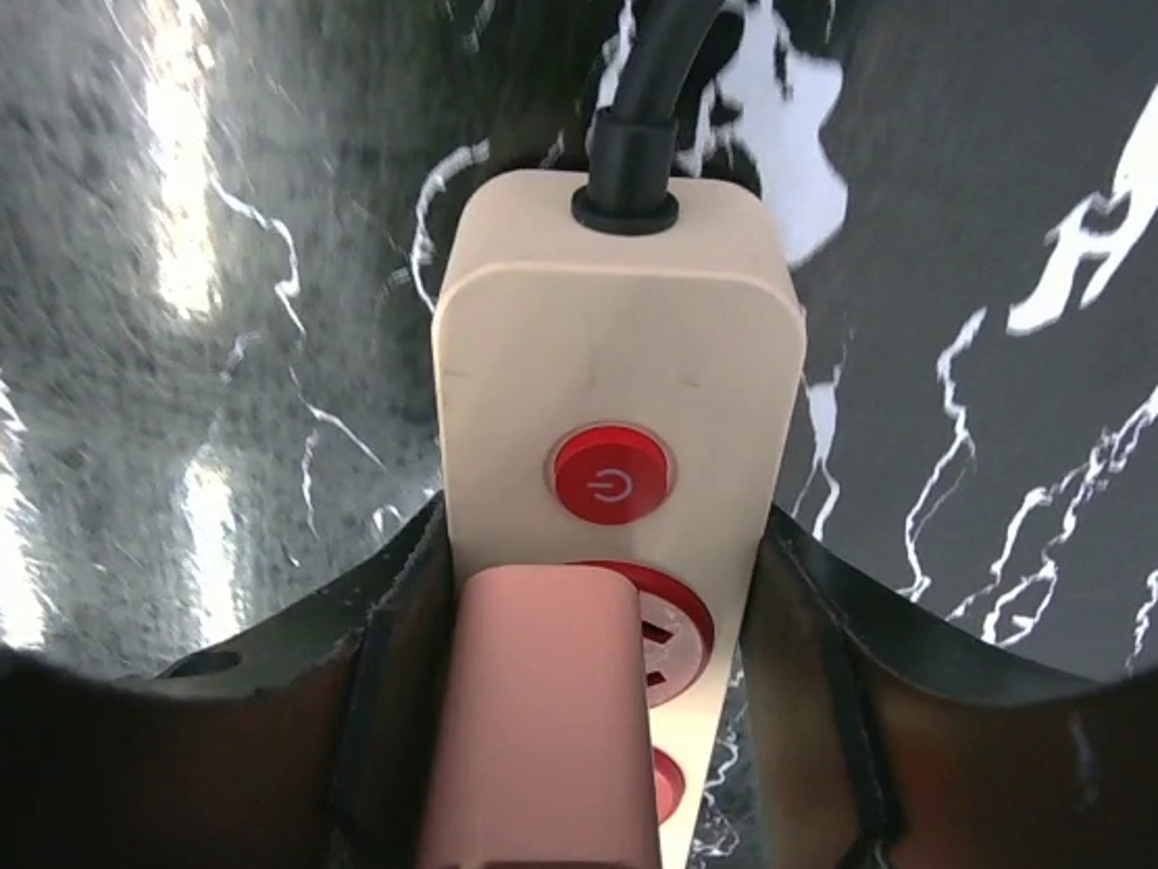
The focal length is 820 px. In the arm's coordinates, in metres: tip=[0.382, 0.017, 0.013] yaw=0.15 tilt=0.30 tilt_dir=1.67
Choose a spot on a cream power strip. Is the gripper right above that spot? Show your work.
Cream power strip: at (617, 374)
Where the gripper would land: (604, 494)
Error right in the image ~ 0.002 m
Error up in the image ~ 0.047 m
Image right, in the arm's axes = (cos(yaw), sin(yaw)) = (cos(0.15), sin(0.15)) = (0.989, 0.149)
Image up, in the arm's axes = (-sin(yaw), cos(yaw)) = (-0.149, 0.989)
Move = error right * image right + error up * image up = 0.002 * (0.989, 0.149) + 0.047 * (-0.149, 0.989) = (-0.005, 0.047) m
Goal = tip + move = (0.382, 0.017) + (-0.005, 0.047) = (0.377, 0.064) m
Distance to move = sqrt((-0.005)**2 + 0.047**2) = 0.047 m
Lined up (within 0.02 m)? 0.047 >= 0.02, so no
